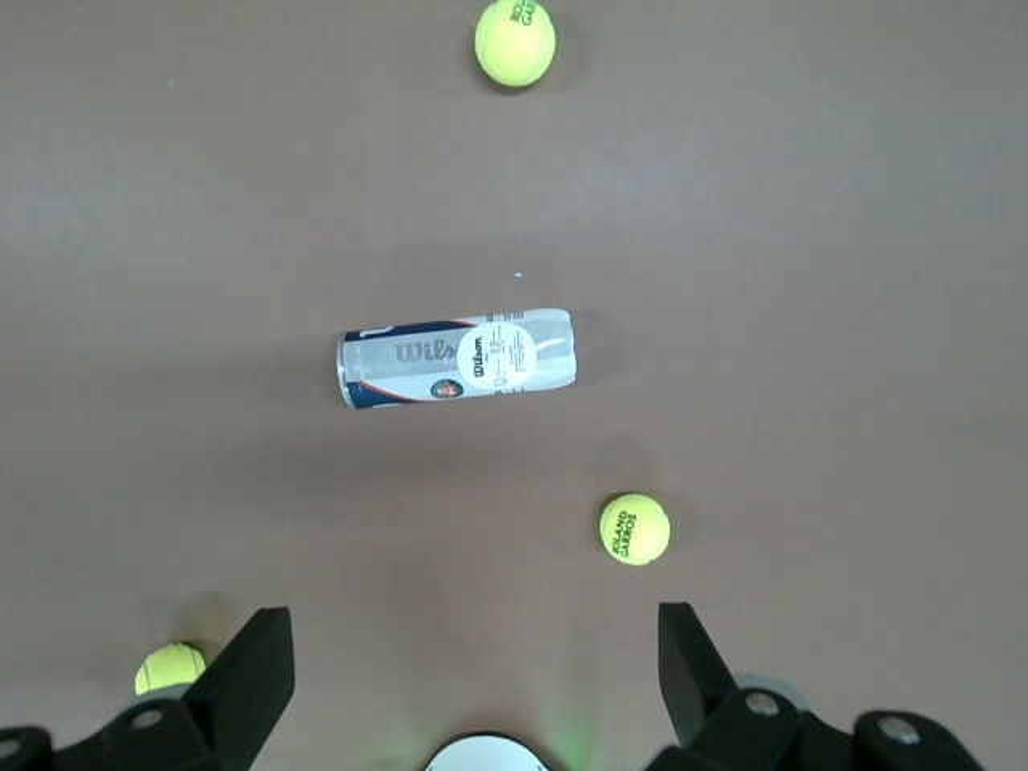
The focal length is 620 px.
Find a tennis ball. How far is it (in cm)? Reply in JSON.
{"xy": [516, 39], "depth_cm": 50.3}
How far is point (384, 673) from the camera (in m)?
0.698
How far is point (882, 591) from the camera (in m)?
0.665
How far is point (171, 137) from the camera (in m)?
0.579
